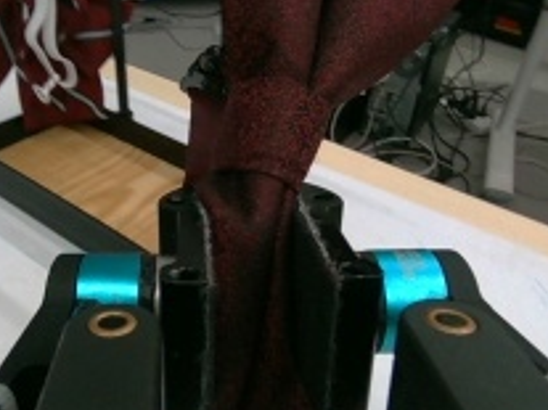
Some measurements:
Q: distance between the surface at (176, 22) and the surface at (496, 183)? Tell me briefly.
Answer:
Somewhere around 163.6 centimetres.
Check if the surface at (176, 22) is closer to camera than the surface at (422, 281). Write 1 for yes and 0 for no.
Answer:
0
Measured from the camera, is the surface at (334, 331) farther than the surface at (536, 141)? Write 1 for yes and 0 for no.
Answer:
0
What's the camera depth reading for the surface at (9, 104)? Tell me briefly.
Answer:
Depth: 46.3 centimetres.
